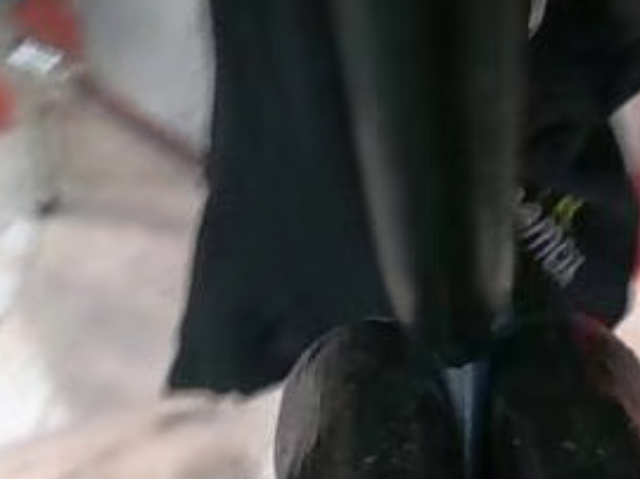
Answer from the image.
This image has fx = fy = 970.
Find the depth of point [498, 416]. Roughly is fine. Roughly 7 cm.
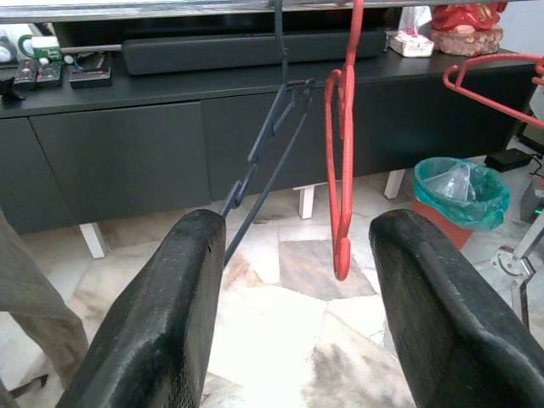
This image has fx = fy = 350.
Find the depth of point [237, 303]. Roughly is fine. Roughly 101 cm.
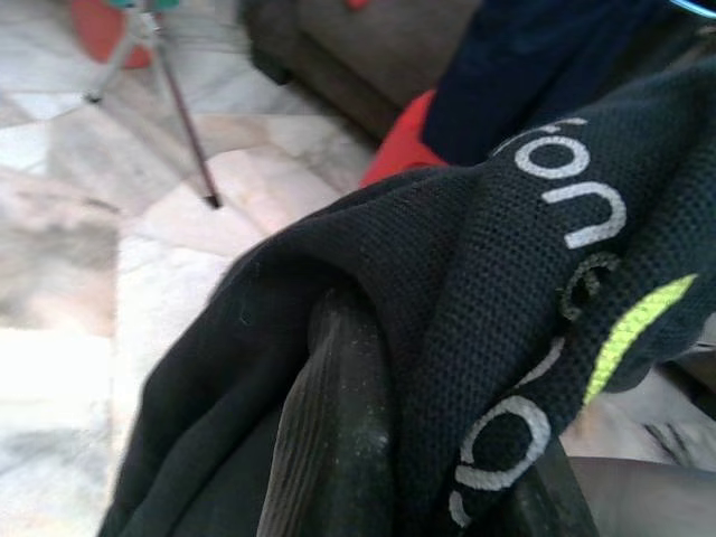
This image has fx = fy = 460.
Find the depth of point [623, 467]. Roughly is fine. Roughly 30 cm.
